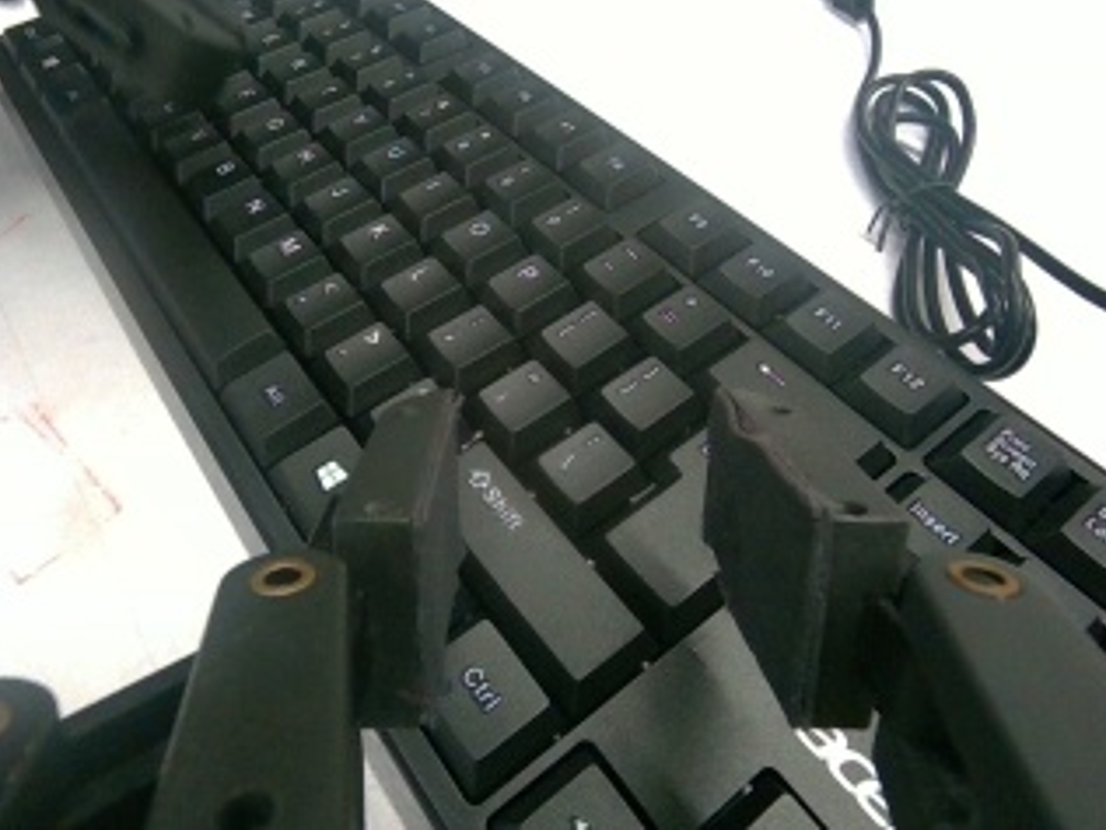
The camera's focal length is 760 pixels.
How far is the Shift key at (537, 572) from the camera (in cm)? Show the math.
Real size ≈ 1.8 cm
Endpoints: (490, 612), (573, 543)
Size in pixels = √((573 - 490)² + (612 - 543)²) = 108 px
Depth = focal length · real size / size in pixels = 760 · 1.8 / 108 = 12.7 cm
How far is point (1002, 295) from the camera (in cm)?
15.8
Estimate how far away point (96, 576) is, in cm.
15.0
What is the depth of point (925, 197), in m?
0.193
